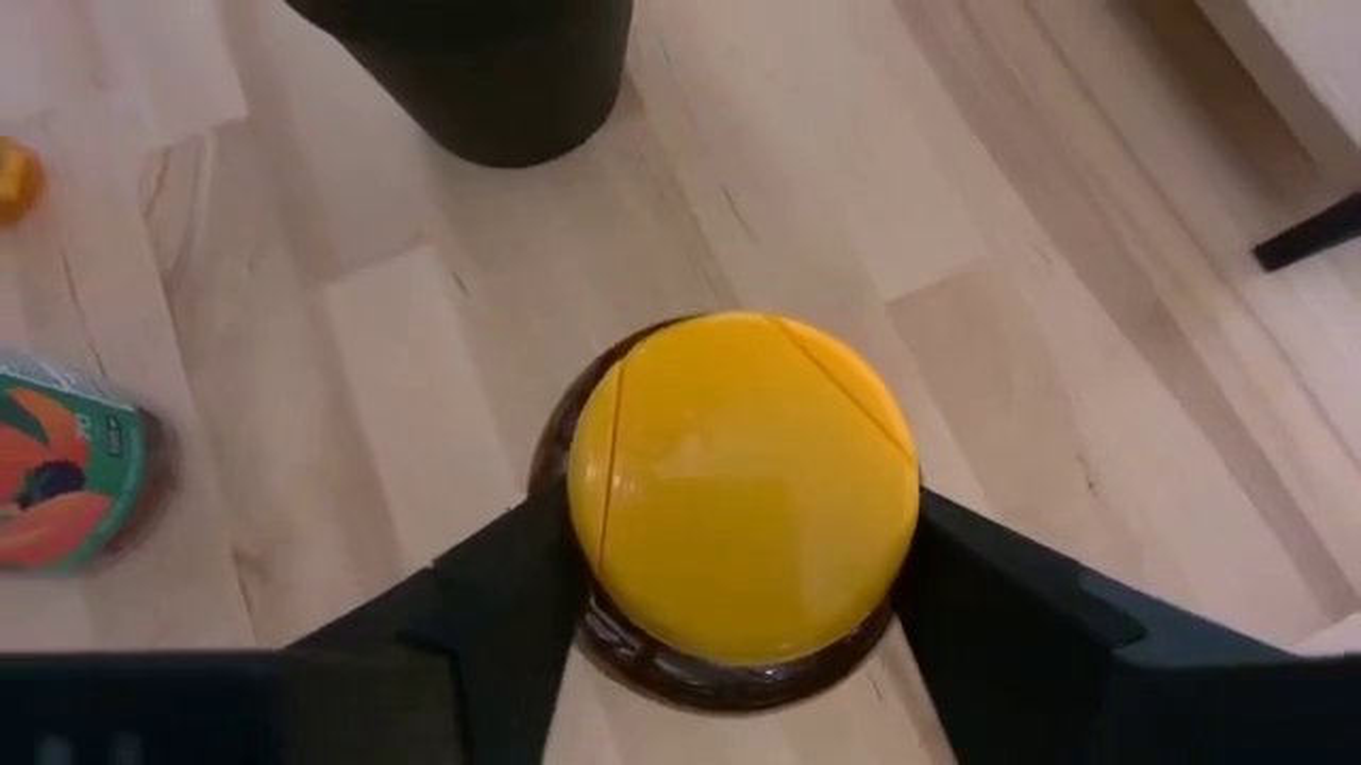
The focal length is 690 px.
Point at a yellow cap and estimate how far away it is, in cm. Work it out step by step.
Position in the image: (738, 506)
Endpoints: (744, 313), (744, 666)
Apparent size = 666 − 313 = 353 px
True size ≈ 4.7 cm
Distance = focal length × true size ÷ apparent size = 690 × 4.7 ÷ 353 = 9.2 cm
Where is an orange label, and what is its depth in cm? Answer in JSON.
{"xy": [54, 468], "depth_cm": 18.1}
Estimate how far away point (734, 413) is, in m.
0.093
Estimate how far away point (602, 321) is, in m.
0.242
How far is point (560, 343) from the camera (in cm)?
24.0
